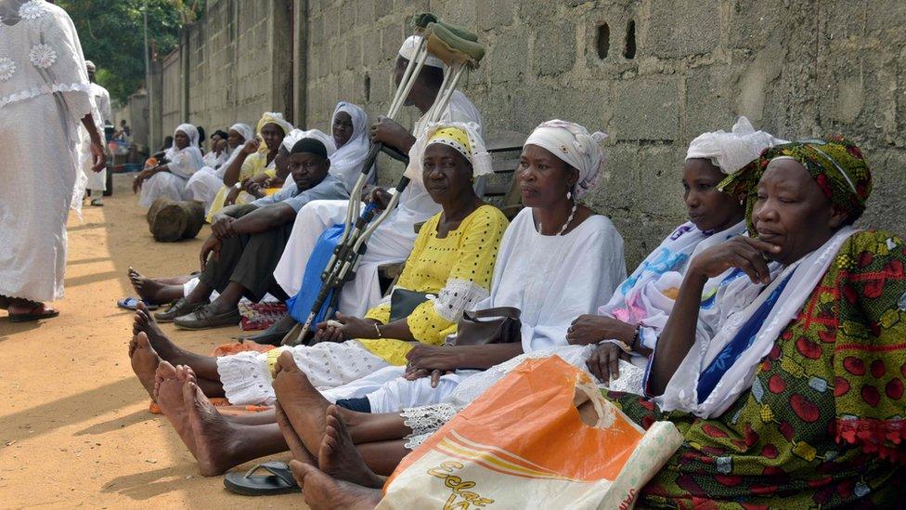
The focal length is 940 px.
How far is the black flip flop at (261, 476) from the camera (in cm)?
343.6
